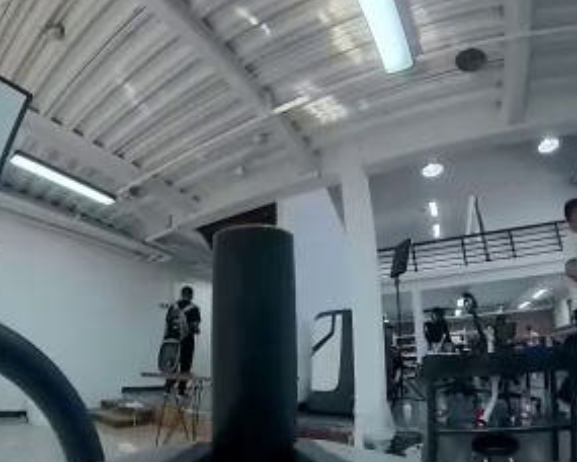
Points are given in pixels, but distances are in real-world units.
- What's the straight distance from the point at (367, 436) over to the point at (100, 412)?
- about 3.37 meters
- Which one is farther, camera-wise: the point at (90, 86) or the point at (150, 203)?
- the point at (150, 203)
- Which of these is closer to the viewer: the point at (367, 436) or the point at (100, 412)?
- the point at (367, 436)
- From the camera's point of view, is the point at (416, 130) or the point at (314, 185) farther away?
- the point at (314, 185)
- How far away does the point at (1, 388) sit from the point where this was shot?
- about 2.43 meters
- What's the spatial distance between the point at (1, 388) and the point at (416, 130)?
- about 5.41 meters
